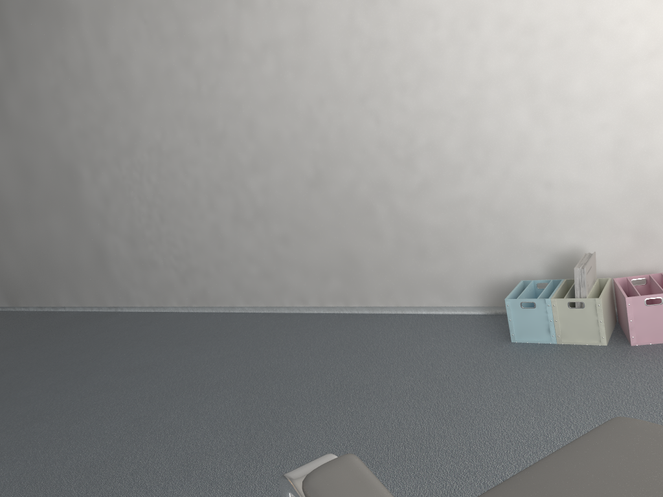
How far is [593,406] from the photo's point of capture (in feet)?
5.97

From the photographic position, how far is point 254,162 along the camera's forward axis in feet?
11.1

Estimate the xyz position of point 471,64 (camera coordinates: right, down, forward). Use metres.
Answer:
(0.62, -0.81, 2.53)

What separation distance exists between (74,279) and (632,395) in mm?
4378

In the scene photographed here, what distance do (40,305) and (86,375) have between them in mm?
2522

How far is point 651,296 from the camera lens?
82.8 inches

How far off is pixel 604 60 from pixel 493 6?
0.51m

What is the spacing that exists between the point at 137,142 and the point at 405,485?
10.1 ft

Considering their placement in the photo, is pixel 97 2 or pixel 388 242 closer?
pixel 388 242

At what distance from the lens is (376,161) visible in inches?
116

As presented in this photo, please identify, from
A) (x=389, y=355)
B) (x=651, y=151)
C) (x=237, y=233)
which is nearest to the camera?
(x=651, y=151)

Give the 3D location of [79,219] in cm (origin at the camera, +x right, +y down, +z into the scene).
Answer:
(-200, -23, 457)

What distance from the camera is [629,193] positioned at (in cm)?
233

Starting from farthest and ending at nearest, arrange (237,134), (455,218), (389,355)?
(237,134) > (455,218) > (389,355)

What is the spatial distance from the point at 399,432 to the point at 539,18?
1718mm

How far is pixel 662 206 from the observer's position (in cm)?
228

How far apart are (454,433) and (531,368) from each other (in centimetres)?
50

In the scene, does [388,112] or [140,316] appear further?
[140,316]

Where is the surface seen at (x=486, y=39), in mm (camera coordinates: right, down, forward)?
(667, -901, 2469)

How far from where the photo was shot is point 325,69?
2.95 m

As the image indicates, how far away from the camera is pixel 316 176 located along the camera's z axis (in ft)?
10.4

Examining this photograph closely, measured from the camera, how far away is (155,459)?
209cm

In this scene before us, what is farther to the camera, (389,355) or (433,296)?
(433,296)
